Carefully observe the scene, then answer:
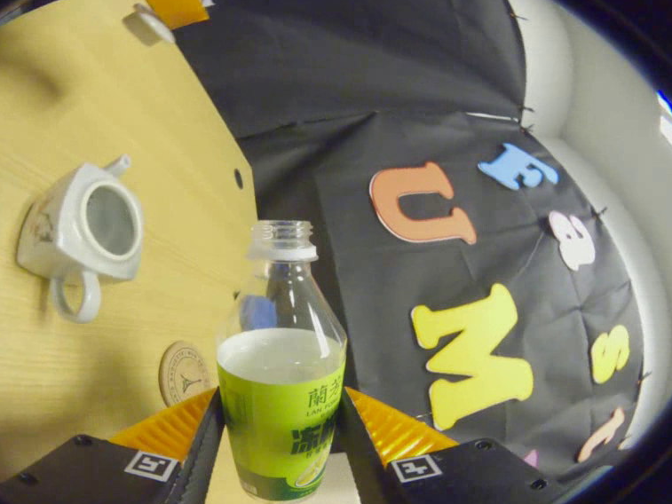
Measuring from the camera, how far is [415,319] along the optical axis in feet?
2.19

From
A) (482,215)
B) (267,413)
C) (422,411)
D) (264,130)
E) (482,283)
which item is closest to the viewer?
(267,413)

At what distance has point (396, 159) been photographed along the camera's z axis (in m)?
0.97

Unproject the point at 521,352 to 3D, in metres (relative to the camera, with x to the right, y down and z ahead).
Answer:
(0.530, 0.295, 0.618)

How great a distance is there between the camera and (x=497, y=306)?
0.69m

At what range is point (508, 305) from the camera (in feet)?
2.27

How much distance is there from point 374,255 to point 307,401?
675 millimetres

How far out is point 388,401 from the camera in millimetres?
562

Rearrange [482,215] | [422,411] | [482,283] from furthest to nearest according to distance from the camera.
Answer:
1. [482,215]
2. [482,283]
3. [422,411]

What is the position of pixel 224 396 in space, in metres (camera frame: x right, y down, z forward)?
(-0.046, 0.071, 0.101)

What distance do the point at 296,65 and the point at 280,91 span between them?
0.482ft

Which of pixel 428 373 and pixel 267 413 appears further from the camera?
pixel 428 373

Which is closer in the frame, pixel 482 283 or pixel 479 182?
pixel 482 283

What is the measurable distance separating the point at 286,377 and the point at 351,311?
1.955ft

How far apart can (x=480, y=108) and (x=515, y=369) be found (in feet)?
4.72

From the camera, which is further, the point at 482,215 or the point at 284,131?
the point at 284,131

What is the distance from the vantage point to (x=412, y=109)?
1.17 metres

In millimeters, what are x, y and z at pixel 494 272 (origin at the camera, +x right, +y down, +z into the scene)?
(477, 61, 751)

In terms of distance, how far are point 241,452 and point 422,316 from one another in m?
0.64

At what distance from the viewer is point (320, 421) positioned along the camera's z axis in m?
0.10

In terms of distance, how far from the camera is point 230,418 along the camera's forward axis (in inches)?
3.92

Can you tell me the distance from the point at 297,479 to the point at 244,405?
0.07 m

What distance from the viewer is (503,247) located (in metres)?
0.80
